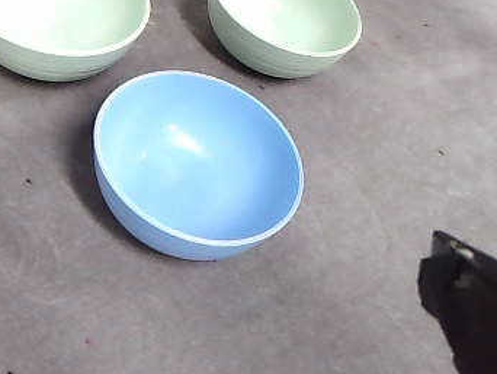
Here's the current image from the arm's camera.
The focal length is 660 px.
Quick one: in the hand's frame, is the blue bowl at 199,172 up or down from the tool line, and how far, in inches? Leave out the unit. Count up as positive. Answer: -5
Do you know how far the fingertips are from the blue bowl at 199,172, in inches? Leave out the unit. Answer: 13
